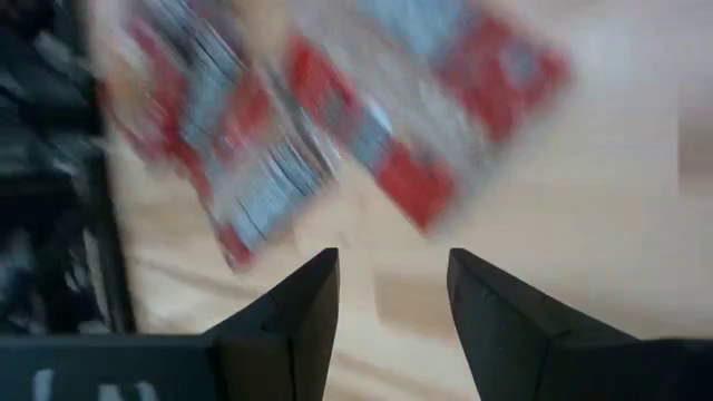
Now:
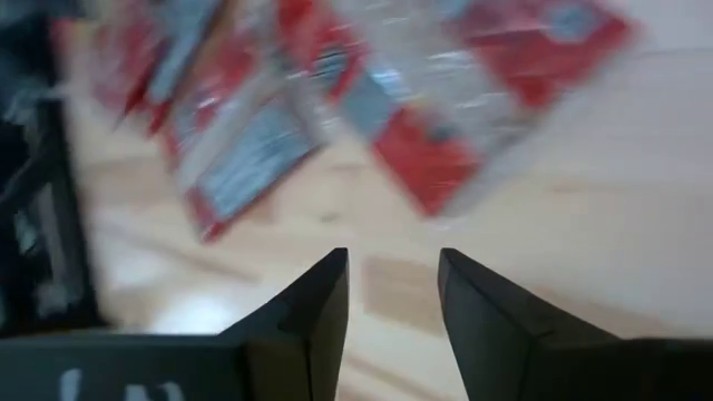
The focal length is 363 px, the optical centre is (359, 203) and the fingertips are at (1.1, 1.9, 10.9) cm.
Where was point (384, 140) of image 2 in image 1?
[383, 168]
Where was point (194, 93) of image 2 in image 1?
[221, 136]
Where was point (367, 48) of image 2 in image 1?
[361, 90]
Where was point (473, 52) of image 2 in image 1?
[447, 92]
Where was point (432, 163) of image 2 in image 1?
[424, 185]
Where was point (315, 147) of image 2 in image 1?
[325, 177]
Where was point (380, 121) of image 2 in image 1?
[377, 152]
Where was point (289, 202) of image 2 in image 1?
[308, 229]
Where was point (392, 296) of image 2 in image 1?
[405, 307]
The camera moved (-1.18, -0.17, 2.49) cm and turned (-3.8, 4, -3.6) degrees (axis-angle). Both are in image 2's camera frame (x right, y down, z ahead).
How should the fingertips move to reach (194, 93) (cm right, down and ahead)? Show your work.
Match in image 1: (221, 136)
Lens distortion: small
Without the rotation = (221, 136) rotated by (3.8, -4, 3.6) degrees = (194, 99)
Shift in y = 99 - 93 = 6 px, too small to triangulate
Depth by eye ≈ 26.7 cm
Right of the camera ≈ -12.3 cm
Down from the camera ≈ -8.2 cm
Offset = (right, down, depth) - fingertips = (-12.3, -8.2, 26.7) - (1.1, 1.9, 10.9) = (-13.4, -10.1, 15.8) cm
Between the fingers? no
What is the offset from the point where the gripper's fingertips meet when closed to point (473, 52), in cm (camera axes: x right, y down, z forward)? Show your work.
Match in image 1: (447, 92)
Lens distortion: small
Without the rotation = (447, 92) rotated by (3.8, -4, 3.6) degrees = (430, 72)
Shift in x = 430 - 473 = -43 px
Pixels from centre = 430 - 359 = 71 px
Depth = (focal length × move right - pixels from centre × move ahead) / shift = (363 × (-1.18) - 71 × 2.49) / (-43) = (-428.34 - 176.79) / (-43) = -605.13 / (-43) = 14.1 cm
Right of the camera = (x - centre x) × depth / focal length = (473 - 359) × 14.1 / 363 = 4.4 cm
Down from the camera = (y - centre y) × depth / focal length = (52 - 203) × 14.1 / 363 = -5.9 cm
Offset = (right, down, depth) - fingertips = (4.4, -5.9, 14.1) - (1.1, 1.9, 10.9) = (3.3, -7.8, 3.2) cm
Between the fingers? no
